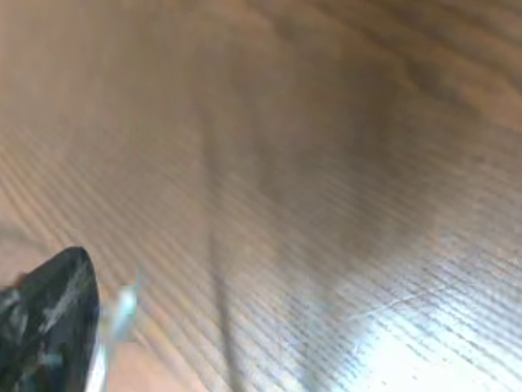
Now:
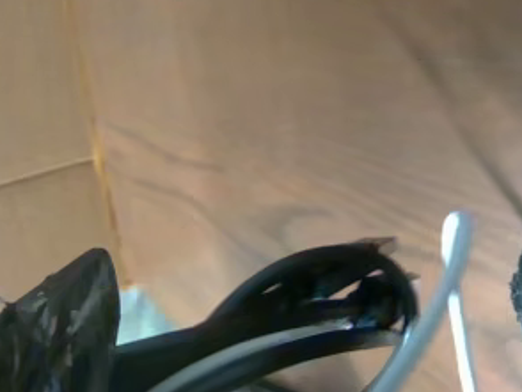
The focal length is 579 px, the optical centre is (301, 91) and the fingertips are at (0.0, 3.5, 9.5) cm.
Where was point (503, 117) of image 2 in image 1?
[251, 243]
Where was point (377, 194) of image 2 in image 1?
[106, 254]
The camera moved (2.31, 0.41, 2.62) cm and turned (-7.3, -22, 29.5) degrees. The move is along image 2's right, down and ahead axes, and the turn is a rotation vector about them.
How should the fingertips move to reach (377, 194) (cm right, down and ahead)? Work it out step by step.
Match in image 1: (106, 254)
Lens distortion: small
With the camera's turn undone = (106, 254) rotated by (7.3, 22, -29.5) degrees = (409, 191)
Shift in x = 409 - 377 = 32 px
Pixels from centre = 409 - 301 = 108 px
Depth = (focal length * move right - pixels from centre * move ahead) / shift = (579 * 2.31 - 108 * 2.62) / 32 = (1337.49 - 282.96) / 32 = 1054.53 / 32 = 33.0 cm
Right of the camera = (x - centre x) * depth / focal length = (377 - 301) * 33.0 / 579 = 4.3 cm
Down from the camera = (y - centre y) * depth / focal length = (194 - 91) * 33.0 / 579 = 5.9 cm
Offset = (right, down, depth) - fingertips = (4.3, 5.9, 33.0) - (0.0, 3.5, 9.5) = (4.3, 2.4, 23.5) cm
Would closing now pinch that exact spot? no
